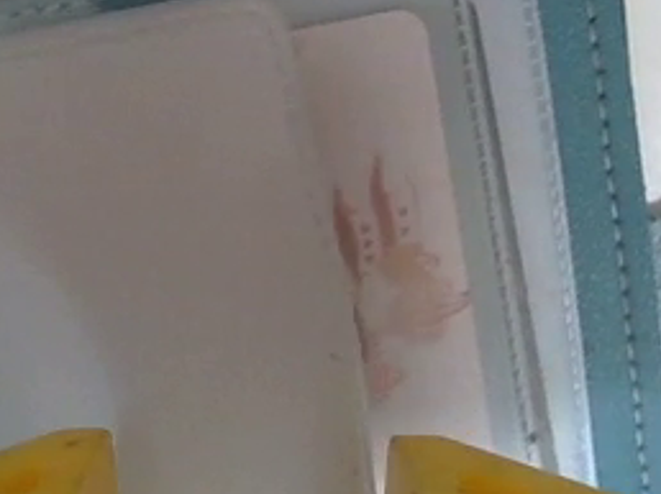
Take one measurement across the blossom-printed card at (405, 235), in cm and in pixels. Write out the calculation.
Actual size ≈ 1.4 cm
Opposite edges: (338, 249), (456, 226)
Apparent size = √((456 - 338)² + (249 - 226)²) = 120 px
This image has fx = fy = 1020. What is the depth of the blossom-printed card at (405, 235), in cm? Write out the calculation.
Distance from the camera = focal length × actual size / apparent size = 1020 × 1.4 / 120 = 11.9 cm
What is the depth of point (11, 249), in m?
0.112
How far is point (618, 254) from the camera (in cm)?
12.0
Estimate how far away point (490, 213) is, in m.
0.114
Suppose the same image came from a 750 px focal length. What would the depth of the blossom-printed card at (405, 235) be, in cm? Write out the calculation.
Distance from the camera = focal length × actual size / apparent size = 750 × 1.4 / 120 = 8.8 cm
